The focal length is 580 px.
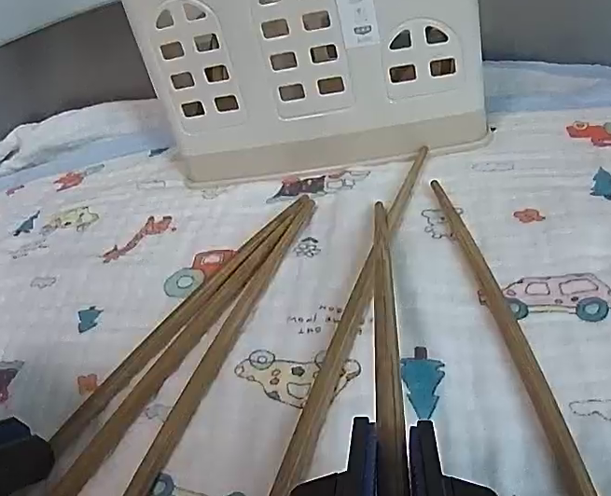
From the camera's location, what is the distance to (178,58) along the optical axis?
30.8cm

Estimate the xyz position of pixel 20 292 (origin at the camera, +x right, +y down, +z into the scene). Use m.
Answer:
(-0.175, 0.024, 0.319)

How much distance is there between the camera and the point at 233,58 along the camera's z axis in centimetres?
30.2

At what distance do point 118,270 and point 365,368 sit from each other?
163 millimetres

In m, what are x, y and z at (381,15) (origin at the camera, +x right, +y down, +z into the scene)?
(0.036, -0.121, 0.278)

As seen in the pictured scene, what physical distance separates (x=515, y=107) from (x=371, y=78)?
114 millimetres

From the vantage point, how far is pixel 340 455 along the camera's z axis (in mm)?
182

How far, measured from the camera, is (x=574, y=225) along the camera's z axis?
0.246 metres

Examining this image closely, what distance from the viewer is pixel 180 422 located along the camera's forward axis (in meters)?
0.209

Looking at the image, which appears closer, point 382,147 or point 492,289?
point 492,289

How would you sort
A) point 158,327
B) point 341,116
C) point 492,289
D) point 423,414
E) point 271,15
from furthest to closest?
1. point 341,116
2. point 271,15
3. point 158,327
4. point 492,289
5. point 423,414

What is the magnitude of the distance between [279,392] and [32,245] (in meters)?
0.238

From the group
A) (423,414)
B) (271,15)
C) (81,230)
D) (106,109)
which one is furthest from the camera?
(106,109)

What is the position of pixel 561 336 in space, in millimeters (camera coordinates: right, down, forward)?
(95, 33, 199)

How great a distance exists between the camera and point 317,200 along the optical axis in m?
0.310

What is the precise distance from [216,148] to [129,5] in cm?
10.3

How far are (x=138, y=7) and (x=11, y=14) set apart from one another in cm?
26.6

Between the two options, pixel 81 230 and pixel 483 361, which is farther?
pixel 81 230

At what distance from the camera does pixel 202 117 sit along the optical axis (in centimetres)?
33.2

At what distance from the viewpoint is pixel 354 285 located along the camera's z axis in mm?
249

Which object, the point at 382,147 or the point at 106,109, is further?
the point at 106,109

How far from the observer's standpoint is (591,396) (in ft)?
0.572

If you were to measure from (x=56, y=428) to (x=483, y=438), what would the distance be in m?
0.176
